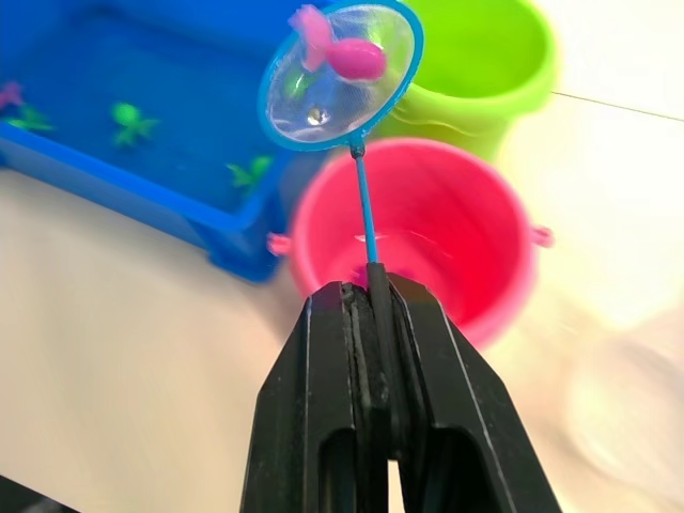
extra camera distance the pink toy fish at pixel <355, 58> compared to the spot at pixel <374, 286>: 0.086 m
far object the spot at pixel <323, 119> vs the spot at pixel <584, 364>: the spot at pixel <584, 364>
the spot at pixel <346, 62> z distance from camera: 0.169 m
farther from lens, the spot at pixel <201, 304> or the spot at pixel <372, 74>: the spot at pixel <201, 304>
